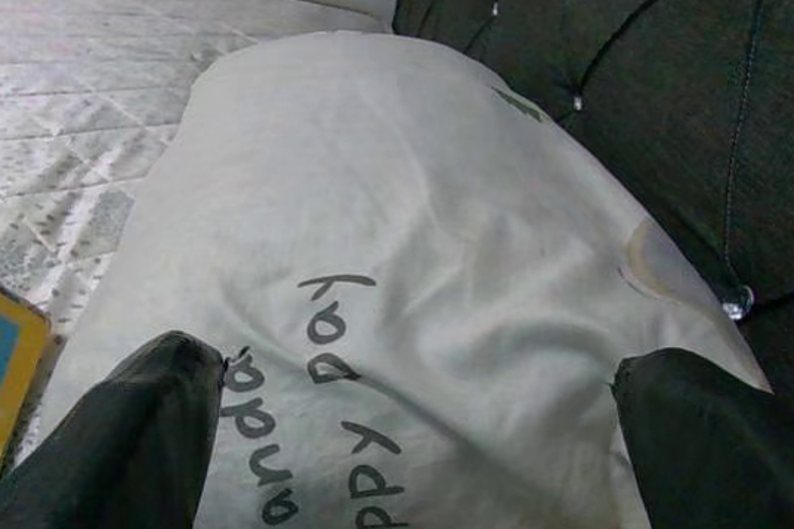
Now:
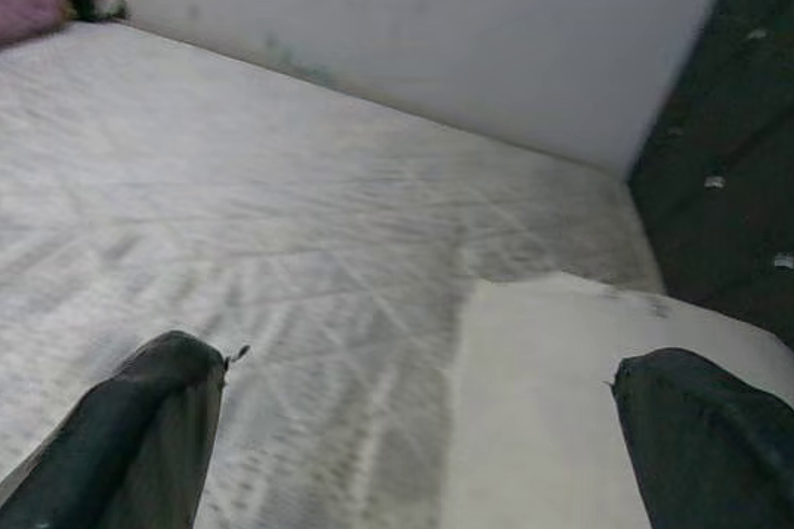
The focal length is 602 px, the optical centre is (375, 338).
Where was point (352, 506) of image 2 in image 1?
[57, 247]
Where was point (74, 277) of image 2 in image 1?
out of view
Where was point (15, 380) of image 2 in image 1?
out of view
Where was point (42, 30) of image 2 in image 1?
out of view
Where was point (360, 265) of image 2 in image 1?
[86, 74]
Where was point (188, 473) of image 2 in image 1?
on the gripper
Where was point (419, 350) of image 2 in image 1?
[151, 135]
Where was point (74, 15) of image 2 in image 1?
out of view
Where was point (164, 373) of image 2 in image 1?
on the gripper
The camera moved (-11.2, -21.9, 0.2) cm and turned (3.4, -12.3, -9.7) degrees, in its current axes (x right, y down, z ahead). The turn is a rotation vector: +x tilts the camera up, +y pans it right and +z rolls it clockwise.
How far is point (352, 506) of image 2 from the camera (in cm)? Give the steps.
In image 1: (57, 247)
Lens distortion: small
With the camera's turn undone = (57, 247) rotated by (-3.4, 12.3, 9.7) degrees = (224, 252)
Parallax in y = 252 − 506 = -254 px
Pixels from centre = 252 − 338 = -86 px
Depth = (focal length × move down − pixels from centre × move ahead) ÷ parallax = (602 × (-21.9) − (-86) × 0.2) ÷ (-254) = (-13183.8 − (-17.2)) ÷ (-254) = -13166.6 ÷ (-254) = 51.8 cm
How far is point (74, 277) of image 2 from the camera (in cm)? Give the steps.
In image 1: out of view, so can't triangulate
Estimated depth ≈ 64.8 cm
